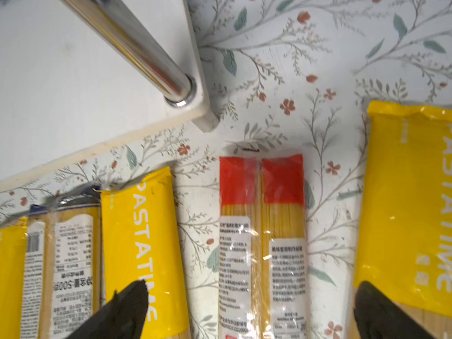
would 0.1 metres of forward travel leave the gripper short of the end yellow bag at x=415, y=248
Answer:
no
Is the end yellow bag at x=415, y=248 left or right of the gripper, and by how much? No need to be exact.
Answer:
13 centimetres right
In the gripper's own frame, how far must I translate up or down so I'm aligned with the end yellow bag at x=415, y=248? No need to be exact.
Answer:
4 centimetres down
